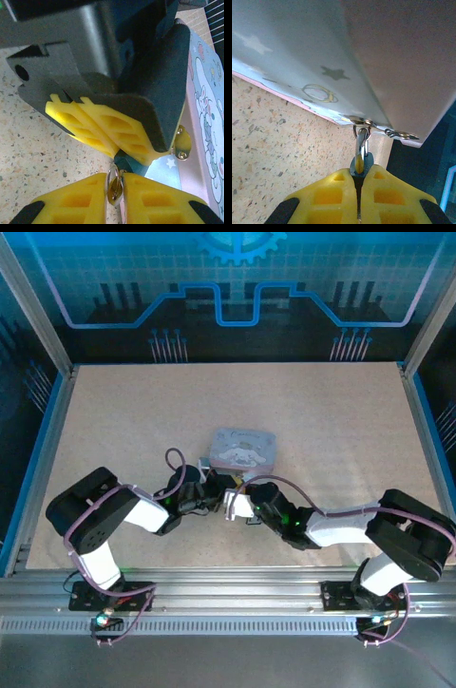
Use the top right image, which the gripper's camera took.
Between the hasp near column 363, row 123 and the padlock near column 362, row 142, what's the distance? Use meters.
Approximately 0.011 meters.
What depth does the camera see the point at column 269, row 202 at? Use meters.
The point at column 269, row 202 sits about 0.118 meters away.
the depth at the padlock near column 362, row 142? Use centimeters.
Roughly 9.1 centimeters.
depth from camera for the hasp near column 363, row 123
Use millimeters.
About 97 millimeters.
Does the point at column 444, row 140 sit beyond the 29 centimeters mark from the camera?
yes
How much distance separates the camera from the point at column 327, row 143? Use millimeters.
Somewhere near 173 millimeters.
